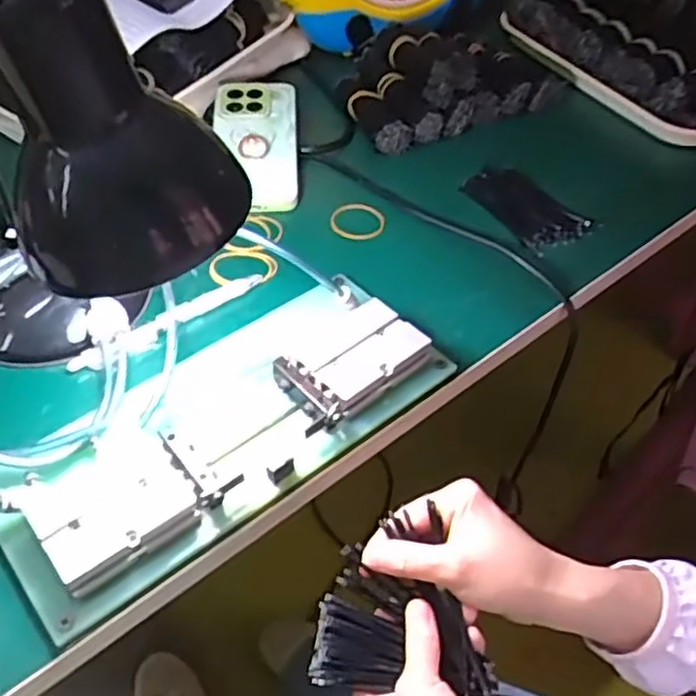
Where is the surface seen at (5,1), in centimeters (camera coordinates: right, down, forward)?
(-12.6, -12.7, 26.5)

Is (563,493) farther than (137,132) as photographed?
Yes

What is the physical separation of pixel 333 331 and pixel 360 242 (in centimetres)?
12.7

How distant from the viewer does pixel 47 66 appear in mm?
282

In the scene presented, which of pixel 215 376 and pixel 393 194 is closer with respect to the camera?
pixel 215 376

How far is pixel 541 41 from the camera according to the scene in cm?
75.6

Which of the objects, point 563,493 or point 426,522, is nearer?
point 426,522

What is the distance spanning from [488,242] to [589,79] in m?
0.27

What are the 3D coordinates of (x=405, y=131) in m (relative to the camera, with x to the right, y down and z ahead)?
(0.051, -0.193, 0.644)

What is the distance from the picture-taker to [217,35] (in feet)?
2.21

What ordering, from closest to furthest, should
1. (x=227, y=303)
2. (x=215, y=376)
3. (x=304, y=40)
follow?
(x=215, y=376)
(x=227, y=303)
(x=304, y=40)

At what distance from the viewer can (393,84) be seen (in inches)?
26.20

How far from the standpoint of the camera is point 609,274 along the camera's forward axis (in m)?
0.56

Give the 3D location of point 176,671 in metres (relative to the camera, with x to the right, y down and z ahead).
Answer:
(-0.230, 0.433, 0.967)

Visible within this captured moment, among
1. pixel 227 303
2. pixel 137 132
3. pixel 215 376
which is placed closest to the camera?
pixel 137 132

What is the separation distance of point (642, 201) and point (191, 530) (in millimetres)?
642

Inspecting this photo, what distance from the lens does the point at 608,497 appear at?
1.04 metres

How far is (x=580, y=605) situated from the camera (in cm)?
39.4

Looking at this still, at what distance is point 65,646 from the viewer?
0.36m

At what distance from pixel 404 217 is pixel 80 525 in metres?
0.35

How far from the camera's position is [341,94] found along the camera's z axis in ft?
2.30

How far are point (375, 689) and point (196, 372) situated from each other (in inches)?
8.42

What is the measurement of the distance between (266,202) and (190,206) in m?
0.26
